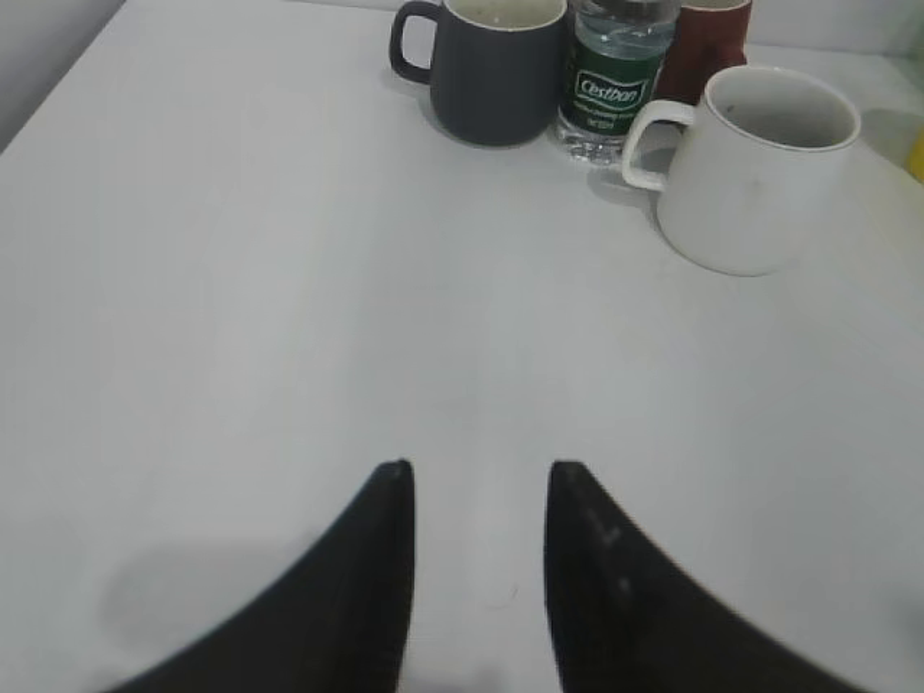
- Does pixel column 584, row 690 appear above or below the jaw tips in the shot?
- below
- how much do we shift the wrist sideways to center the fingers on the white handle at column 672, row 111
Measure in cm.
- right by 11.1 cm
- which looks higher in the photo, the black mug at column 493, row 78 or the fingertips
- the black mug at column 493, row 78
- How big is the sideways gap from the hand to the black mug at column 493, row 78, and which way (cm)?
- right by 1.4 cm
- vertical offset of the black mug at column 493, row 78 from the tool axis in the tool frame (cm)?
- up by 5.8 cm
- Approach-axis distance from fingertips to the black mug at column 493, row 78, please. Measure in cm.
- 36.8 cm
